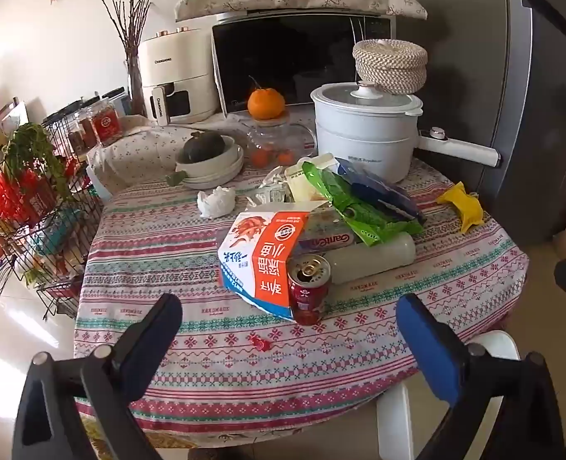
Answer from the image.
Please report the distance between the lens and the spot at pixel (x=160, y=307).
3.6 inches.
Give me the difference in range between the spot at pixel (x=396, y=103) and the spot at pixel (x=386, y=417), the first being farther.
3.0 inches.
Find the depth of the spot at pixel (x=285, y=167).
23.7 inches.
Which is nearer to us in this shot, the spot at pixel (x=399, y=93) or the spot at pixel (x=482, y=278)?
The spot at pixel (x=482, y=278).
